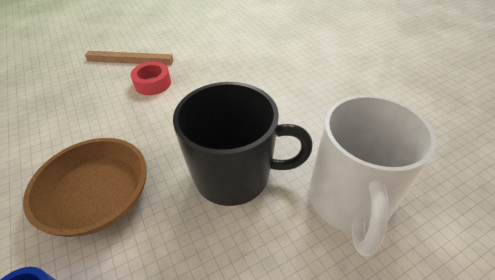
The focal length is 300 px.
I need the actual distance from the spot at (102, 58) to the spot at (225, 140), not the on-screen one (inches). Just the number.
9.9
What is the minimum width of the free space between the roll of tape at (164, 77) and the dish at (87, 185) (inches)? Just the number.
3.8
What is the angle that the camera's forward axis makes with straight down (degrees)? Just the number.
43
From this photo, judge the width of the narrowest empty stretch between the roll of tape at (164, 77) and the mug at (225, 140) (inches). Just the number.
4.8
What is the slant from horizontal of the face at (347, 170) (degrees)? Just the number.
90
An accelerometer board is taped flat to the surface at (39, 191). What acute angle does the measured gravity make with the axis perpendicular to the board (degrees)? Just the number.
66
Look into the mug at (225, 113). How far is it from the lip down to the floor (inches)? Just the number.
3.0
